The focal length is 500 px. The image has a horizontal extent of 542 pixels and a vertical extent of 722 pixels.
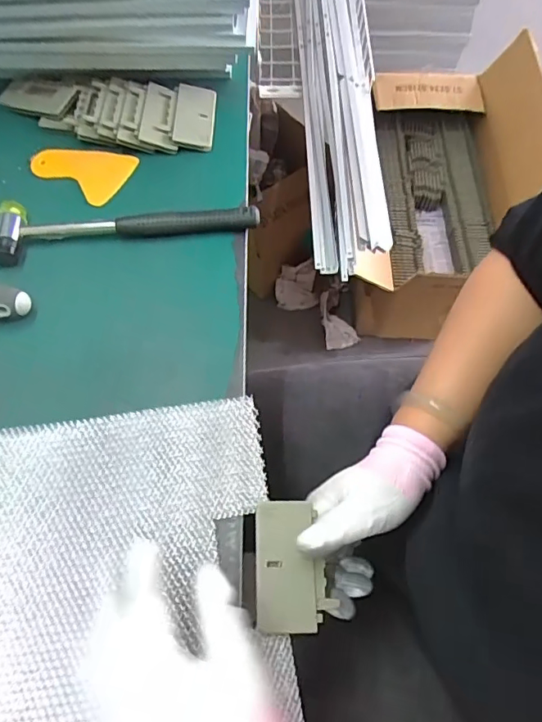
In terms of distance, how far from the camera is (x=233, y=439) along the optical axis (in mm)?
391

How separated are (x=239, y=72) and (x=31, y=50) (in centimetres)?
21.9

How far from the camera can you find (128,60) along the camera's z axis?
20.06 inches

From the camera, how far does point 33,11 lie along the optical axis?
45.8 cm

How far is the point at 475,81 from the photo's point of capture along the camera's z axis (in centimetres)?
111.4

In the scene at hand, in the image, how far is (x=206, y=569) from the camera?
0.299 m

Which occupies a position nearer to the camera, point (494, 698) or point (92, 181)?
point (494, 698)

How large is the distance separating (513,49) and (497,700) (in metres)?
1.152

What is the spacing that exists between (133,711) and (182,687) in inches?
1.13

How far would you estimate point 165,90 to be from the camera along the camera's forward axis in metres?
0.543

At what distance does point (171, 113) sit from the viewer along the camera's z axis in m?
0.526

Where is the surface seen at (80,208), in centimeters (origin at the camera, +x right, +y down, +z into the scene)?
(-18.7, -15.0, 49.6)

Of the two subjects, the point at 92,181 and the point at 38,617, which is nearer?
the point at 38,617

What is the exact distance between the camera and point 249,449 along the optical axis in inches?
15.32

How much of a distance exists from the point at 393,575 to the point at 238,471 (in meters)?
0.176

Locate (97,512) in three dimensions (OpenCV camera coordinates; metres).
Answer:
(-0.126, 0.110, 0.366)

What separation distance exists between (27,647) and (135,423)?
160mm

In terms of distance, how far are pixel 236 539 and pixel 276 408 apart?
0.212 meters

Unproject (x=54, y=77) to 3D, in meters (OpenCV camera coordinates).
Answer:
(-0.236, -0.309, 0.549)

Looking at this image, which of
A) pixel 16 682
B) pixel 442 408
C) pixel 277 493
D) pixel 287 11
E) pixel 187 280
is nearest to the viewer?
pixel 16 682

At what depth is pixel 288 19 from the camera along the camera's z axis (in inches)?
36.44

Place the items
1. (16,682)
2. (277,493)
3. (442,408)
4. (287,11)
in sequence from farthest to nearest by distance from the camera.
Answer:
(287,11), (277,493), (442,408), (16,682)

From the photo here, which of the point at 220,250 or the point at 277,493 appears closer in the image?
the point at 220,250
